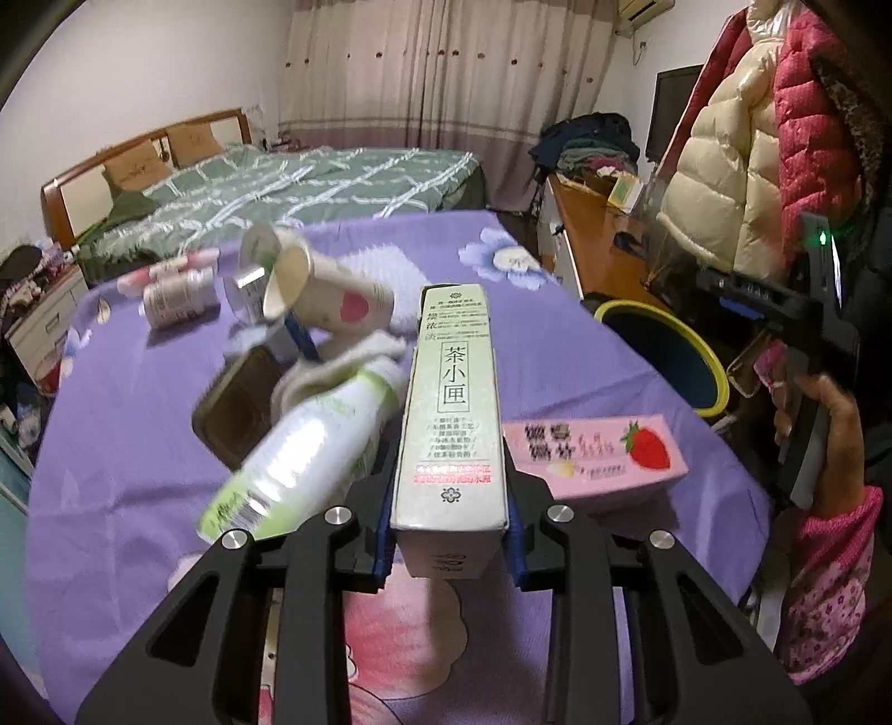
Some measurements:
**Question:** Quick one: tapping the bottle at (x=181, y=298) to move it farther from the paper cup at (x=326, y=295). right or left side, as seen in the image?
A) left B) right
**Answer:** B

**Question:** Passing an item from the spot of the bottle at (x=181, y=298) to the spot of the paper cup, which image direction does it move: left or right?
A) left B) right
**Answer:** B

